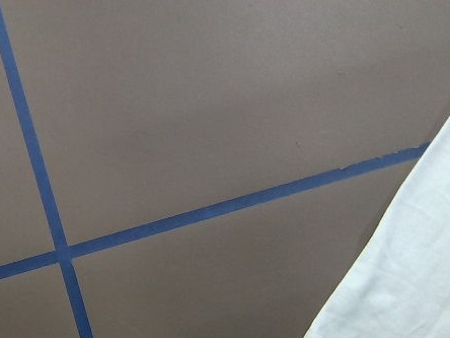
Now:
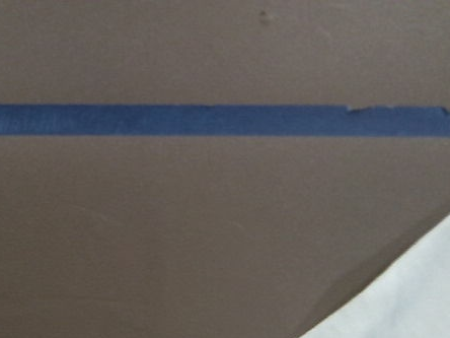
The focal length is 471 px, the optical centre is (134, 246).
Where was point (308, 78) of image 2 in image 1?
[322, 161]
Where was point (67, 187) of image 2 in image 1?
[245, 229]
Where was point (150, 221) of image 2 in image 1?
[281, 233]
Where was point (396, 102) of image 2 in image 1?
[358, 160]
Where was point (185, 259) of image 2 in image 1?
[300, 244]
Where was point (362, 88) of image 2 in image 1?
[343, 159]
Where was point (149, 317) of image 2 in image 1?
[293, 271]
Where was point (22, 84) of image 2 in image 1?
[215, 196]
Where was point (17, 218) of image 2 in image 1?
[229, 248]
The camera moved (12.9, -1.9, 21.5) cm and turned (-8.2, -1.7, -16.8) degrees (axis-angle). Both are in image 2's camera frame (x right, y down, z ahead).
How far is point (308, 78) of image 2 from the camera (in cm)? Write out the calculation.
Same point in image 1: (322, 161)
Lens distortion: small
Without the rotation = (322, 161) rotated by (8.2, 1.7, 16.8) degrees = (371, 152)
Shift in y = 152 - 78 = 74 px
Pixels from centre = 152 - 246 = -94 px
Depth = (focal length * move down - pixels from centre * move ahead) / shift = (471 * (-1.9) - (-94) * 21.5) / 74 = (-894.9 - (-2021)) / 74 = 1126.1 / 74 = 15.2 cm
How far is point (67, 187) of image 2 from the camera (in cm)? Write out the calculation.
Same point in image 1: (245, 229)
Lens distortion: small
Without the rotation = (245, 229) rotated by (8.2, 1.7, 16.8) degrees = (271, 197)
Shift in x = 271 - 67 = 204 px
Pixels from centre = 271 - 134 = 137 px
Depth = (focal length * move right - pixels from centre * move ahead) / shift = (471 * 12.9 - 137 * 21.5) / 204 = (6075.9 - 2945.5) / 204 = 3130.4 / 204 = 15.3 cm
